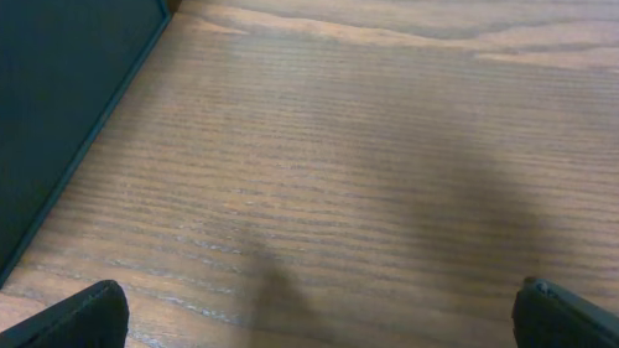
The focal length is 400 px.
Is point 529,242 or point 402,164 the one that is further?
point 402,164

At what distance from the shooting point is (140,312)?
159 mm

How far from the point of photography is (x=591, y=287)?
160 mm

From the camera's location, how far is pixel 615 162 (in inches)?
7.54

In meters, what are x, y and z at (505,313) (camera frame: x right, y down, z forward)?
(0.077, 0.055, 0.156)

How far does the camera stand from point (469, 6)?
257 mm

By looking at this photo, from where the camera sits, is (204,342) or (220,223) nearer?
(204,342)

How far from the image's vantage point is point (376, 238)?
173mm

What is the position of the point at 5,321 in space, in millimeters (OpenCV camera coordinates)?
(-117, 57, 158)

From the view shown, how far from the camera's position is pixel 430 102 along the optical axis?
21.4 cm

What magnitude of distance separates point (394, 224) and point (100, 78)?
16.1cm

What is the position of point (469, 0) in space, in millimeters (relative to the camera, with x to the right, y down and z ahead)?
(107, -115, 260)

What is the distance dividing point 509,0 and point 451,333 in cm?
22.1

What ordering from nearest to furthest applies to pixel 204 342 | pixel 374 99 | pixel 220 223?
pixel 204 342 < pixel 220 223 < pixel 374 99

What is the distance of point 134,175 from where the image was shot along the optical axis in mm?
192

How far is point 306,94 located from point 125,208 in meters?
0.106

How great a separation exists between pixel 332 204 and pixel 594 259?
0.113 m

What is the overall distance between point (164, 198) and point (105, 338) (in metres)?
0.102

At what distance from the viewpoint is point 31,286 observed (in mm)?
165

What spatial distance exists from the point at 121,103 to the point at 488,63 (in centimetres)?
20.7

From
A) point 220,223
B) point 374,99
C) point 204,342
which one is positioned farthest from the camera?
point 374,99

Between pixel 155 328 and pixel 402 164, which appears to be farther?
pixel 402 164

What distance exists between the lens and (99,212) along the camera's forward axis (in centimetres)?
18.2
